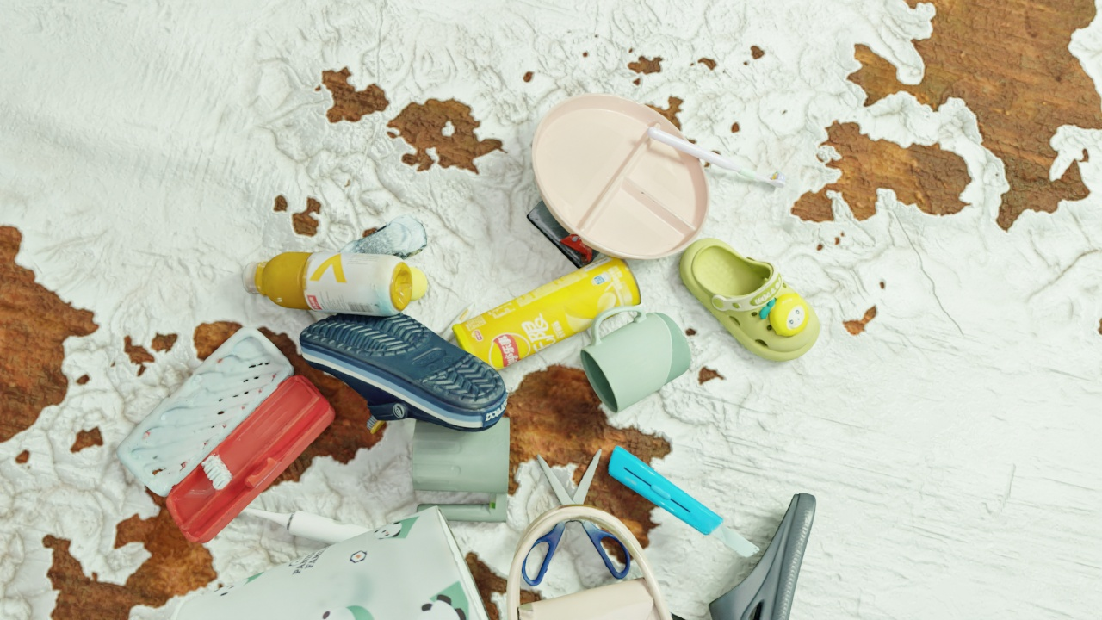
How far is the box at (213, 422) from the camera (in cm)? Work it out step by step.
Edge pixels: (156, 494), (291, 364)
Physical size parallel to the image plane ≈ 20.6 cm
Size in the image = √((291 − 156)² + (494 − 364)²) = 187 px
Focal length ≈ 790 px
Distance from the camera = focal length × physical size / size in the image = 790 × 20.6 / 187 = 87.0 cm
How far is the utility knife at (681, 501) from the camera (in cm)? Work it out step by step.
Edge pixels: (610, 457), (755, 554)
Physical size parallel to the image plane ≈ 19.5 cm
Size in the image = √((755 − 610)² + (554 − 457)²) = 174 px
Distance from the camera = focal length × physical size / size in the image = 790 × 19.5 / 174 = 88.5 cm
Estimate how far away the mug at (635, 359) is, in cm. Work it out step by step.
Edge pixels: (586, 376), (677, 324)
Physical size parallel to the image plane ≈ 11.9 cm
Size in the image = √((677 − 586)² + (376 − 324)²) = 105 px
Distance from the camera = focal length × physical size / size in the image = 790 × 11.9 / 105 = 89.5 cm
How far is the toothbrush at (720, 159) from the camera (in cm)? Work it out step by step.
Edge pixels: (647, 132), (785, 184)
Physical size parallel to the image plane ≈ 18.1 cm
Size in the image = √((785 − 647)² + (184 − 132)²) = 147 px
Distance from the camera = focal length × physical size / size in the image = 790 × 18.1 / 147 = 97.3 cm
